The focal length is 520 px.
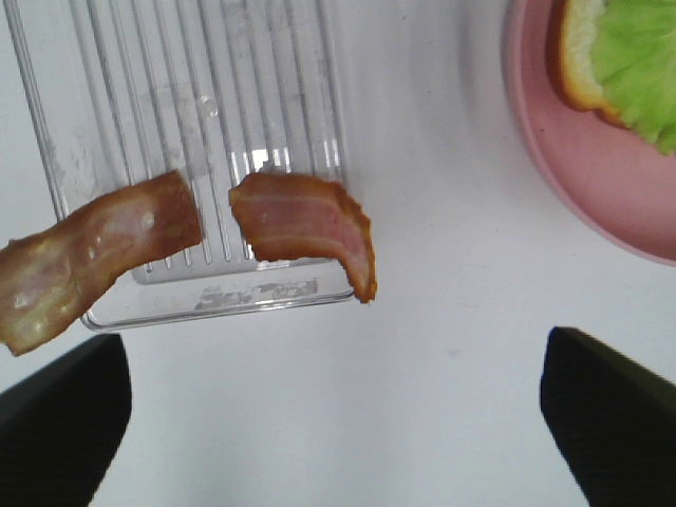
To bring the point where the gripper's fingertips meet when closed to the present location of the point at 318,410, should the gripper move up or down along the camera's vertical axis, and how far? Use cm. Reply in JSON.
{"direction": "down", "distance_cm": 7.5}

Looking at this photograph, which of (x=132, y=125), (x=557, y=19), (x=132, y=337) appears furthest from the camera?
(x=132, y=337)

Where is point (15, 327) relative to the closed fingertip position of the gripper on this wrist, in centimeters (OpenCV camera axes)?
(-12.7, 0.7, 8.7)

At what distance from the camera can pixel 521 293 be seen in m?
0.297

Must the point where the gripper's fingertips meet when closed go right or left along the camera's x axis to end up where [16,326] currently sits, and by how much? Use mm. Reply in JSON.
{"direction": "left", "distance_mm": 127}

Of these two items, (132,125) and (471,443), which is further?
(471,443)

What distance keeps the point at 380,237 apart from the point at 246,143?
89mm

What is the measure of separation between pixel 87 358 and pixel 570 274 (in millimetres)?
265

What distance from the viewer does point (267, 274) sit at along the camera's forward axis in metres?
0.293

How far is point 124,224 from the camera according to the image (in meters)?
0.278

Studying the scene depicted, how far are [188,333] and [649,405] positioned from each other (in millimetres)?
255

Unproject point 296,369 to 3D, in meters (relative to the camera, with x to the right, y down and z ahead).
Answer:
(-0.023, 0.081, 0.304)

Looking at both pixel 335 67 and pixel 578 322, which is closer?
pixel 335 67

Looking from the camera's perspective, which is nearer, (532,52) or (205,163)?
(532,52)

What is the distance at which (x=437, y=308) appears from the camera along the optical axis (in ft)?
0.980

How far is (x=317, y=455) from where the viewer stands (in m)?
0.315

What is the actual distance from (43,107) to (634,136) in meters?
0.307

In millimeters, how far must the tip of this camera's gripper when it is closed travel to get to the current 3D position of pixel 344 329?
181

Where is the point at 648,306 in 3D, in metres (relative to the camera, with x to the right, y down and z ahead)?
(0.178, 0.044, 0.300)

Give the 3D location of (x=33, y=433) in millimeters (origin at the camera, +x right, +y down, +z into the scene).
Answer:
(-49, 33, 84)

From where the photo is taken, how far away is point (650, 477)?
0.279 feet

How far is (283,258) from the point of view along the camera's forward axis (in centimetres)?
28.6

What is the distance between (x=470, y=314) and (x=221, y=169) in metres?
0.162

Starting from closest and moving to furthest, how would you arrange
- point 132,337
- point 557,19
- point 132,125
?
point 557,19
point 132,125
point 132,337

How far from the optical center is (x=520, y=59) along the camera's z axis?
254mm

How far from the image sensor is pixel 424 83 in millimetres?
275
